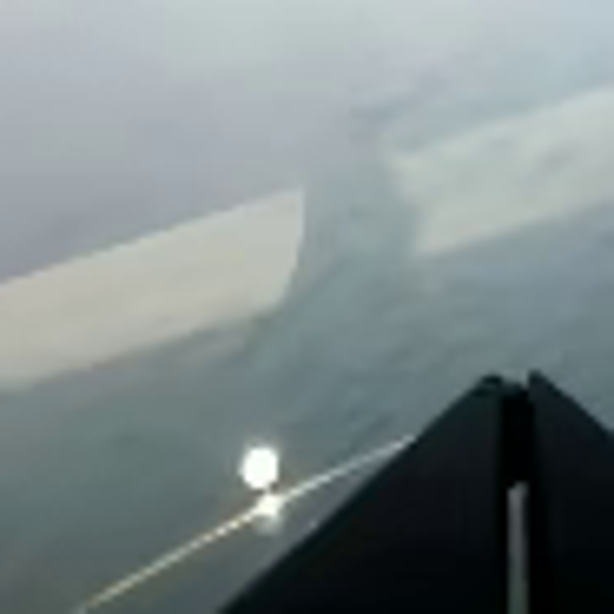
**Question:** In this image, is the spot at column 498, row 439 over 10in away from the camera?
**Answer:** No.

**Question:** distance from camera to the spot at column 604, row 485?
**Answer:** 13.4cm.

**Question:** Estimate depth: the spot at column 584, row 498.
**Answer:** 13.1cm.

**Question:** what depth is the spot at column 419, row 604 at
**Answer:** 11.1cm.

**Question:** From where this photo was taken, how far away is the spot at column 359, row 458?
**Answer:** 37.7cm.

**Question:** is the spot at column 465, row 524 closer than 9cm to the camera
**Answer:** No.

